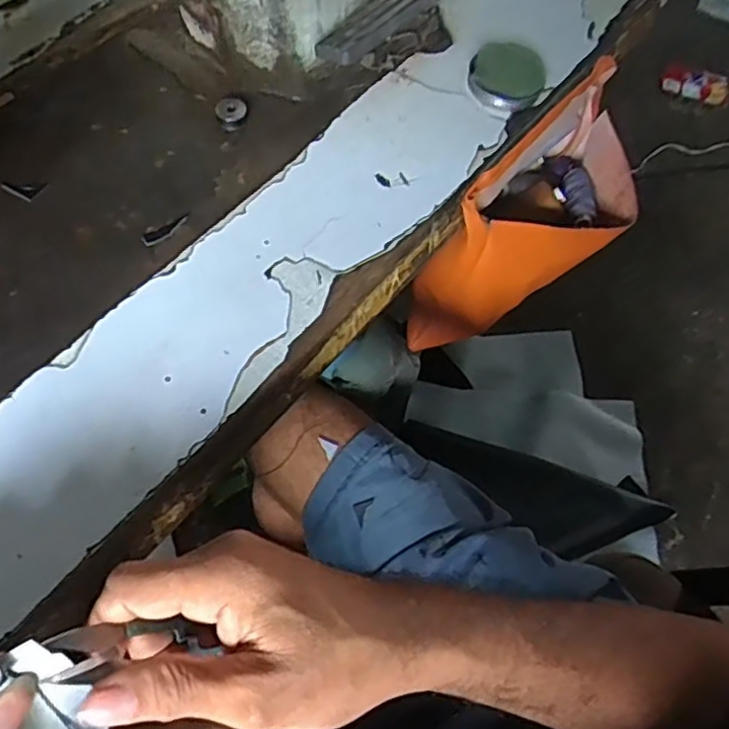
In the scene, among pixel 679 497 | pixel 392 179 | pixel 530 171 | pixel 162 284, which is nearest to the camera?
pixel 162 284

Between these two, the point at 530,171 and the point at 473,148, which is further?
the point at 530,171

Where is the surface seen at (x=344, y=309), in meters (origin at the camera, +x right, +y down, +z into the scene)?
(-0.012, -0.033, 0.411)

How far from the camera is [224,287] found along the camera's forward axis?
0.402m

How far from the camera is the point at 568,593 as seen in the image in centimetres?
50.9

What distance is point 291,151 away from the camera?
0.456m

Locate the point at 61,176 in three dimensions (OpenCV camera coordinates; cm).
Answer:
(-19.4, -12.1, 43.4)

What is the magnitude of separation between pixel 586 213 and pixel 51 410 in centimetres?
41.0

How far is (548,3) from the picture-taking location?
0.552 meters

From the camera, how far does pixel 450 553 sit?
1.698 ft

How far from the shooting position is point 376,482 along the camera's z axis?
0.547 m

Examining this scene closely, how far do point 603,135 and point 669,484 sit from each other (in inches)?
32.03

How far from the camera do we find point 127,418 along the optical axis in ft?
1.185

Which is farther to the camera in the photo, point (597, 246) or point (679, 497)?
point (679, 497)

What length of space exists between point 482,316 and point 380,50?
0.222 m

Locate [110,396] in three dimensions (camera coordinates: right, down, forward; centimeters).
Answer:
(-13.7, 1.7, 36.6)

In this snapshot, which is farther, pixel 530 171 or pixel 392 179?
pixel 530 171

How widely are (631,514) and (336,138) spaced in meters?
0.873

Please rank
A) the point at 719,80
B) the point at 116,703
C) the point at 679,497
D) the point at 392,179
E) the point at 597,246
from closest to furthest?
the point at 116,703 → the point at 392,179 → the point at 597,246 → the point at 679,497 → the point at 719,80

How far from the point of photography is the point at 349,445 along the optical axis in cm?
55.8

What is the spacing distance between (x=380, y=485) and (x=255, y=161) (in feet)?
0.871

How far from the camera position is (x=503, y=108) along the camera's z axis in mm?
484

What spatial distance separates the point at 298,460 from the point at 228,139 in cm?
25.3
